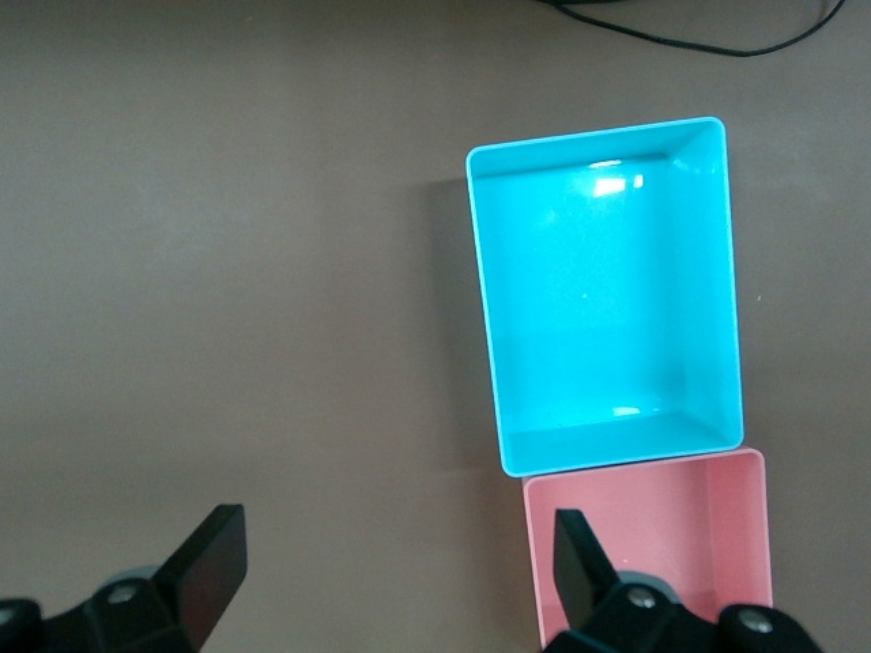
**Question:** The blue bin located at (603, 227) width in centimeters? Round it. Answer in a sentence.
**Answer:** The true width of the blue bin located at (603, 227) is 25 cm.

**Question:** depth from camera for the pink bin located at (682, 520)
Give it in centimeters. Round it. Answer in a sentence.
**Answer:** The z-distance from the camera to the pink bin located at (682, 520) is 62 cm.

